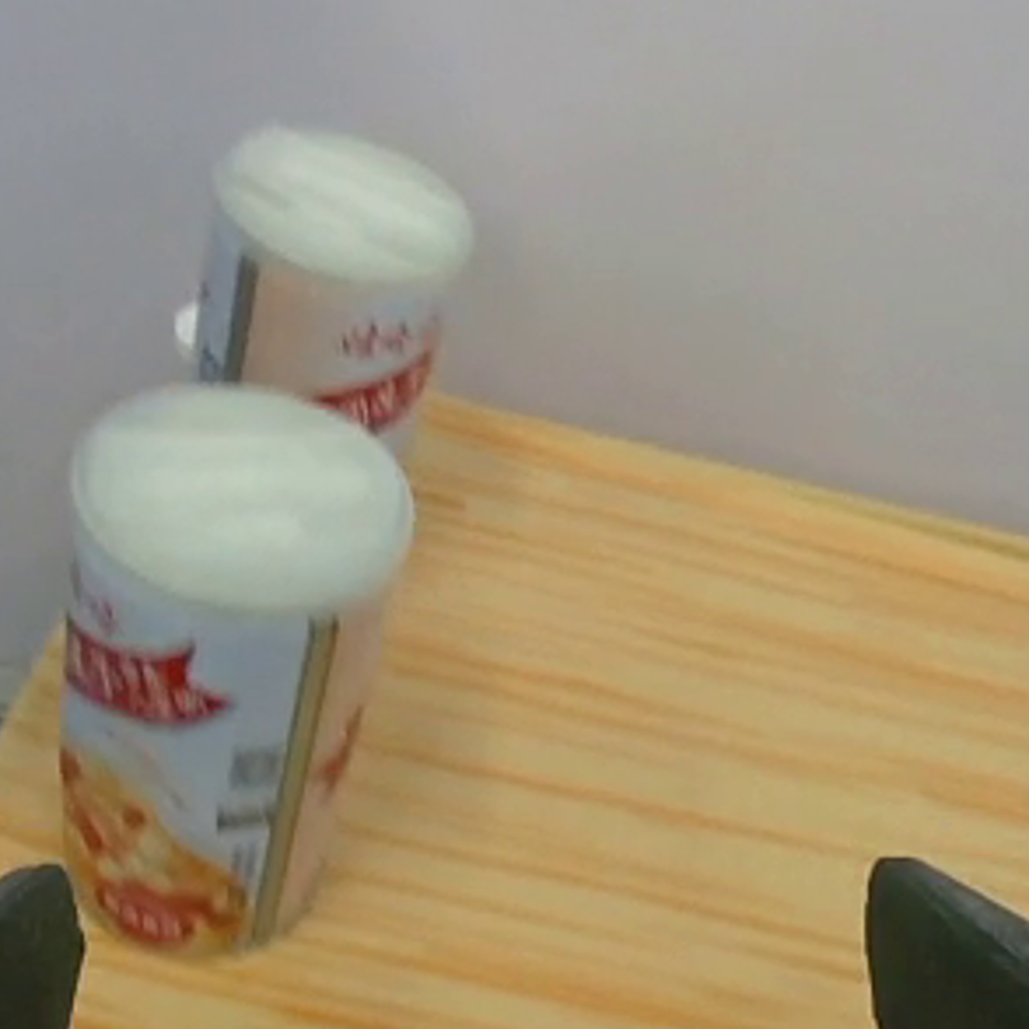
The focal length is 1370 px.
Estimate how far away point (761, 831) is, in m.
0.390
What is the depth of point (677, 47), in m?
0.487
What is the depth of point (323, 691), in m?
0.274
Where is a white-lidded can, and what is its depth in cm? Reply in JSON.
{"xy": [243, 523], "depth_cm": 25.8}
